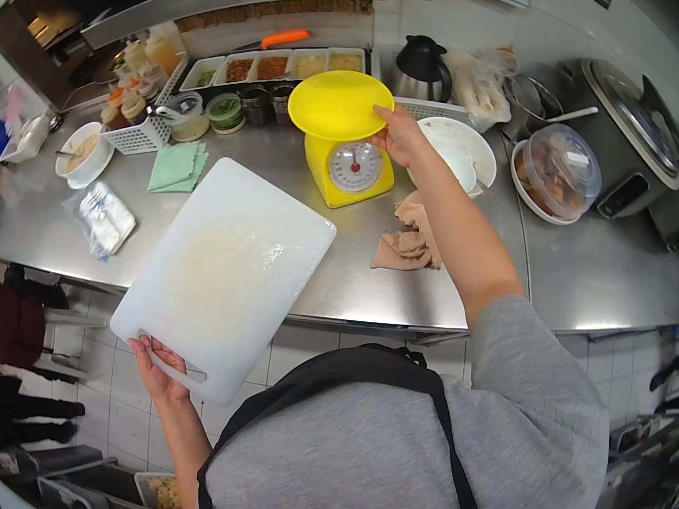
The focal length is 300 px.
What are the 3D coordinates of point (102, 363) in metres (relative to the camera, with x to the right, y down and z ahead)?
(-1.286, 0.610, 1.178)

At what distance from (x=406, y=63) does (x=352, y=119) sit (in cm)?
25.5

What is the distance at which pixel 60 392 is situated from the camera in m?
1.070

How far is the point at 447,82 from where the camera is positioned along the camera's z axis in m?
0.491

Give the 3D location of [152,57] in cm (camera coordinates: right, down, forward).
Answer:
(-44.6, -50.9, 51.9)

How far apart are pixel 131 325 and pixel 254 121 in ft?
1.702

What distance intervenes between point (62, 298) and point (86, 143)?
4.674ft

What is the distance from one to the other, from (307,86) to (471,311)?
40.0 centimetres

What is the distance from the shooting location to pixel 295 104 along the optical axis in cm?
42.5

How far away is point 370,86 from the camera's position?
424 millimetres

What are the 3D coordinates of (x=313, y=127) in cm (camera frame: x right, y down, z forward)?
(-3.5, -19.2, 42.3)

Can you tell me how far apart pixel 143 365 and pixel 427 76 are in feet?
2.381

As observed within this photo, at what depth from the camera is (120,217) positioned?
0.530m

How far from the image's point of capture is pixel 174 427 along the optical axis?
1.032 feet

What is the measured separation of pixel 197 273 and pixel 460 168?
0.483 metres

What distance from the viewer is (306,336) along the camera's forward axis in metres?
1.286

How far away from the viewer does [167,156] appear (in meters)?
0.587

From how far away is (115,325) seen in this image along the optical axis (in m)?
0.331
